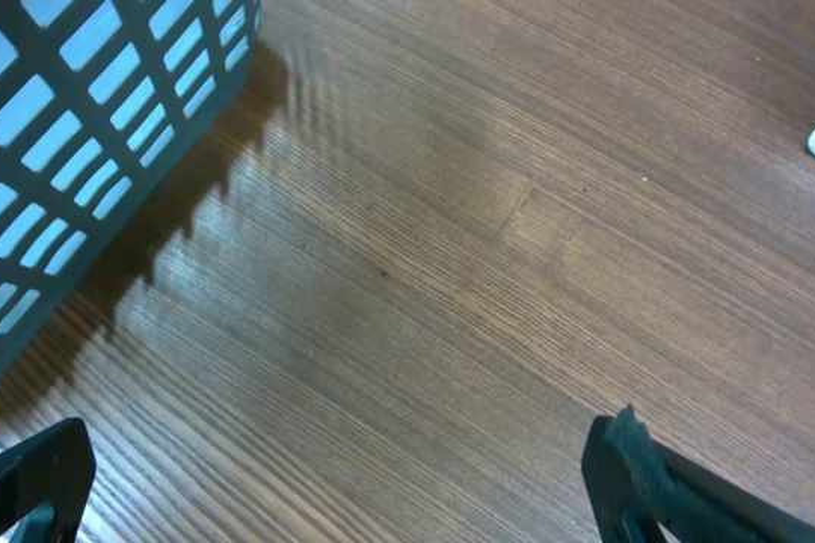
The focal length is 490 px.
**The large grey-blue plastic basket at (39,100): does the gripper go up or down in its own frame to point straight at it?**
The gripper should go up.

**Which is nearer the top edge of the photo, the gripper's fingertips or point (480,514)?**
The gripper's fingertips are nearer the top of the photo than point (480,514).

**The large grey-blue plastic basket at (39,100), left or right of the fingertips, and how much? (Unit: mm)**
That's 103 millimetres to the left.

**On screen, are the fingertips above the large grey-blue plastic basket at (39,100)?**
No.

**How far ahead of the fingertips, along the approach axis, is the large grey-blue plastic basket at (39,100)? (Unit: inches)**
4.1 inches or so.

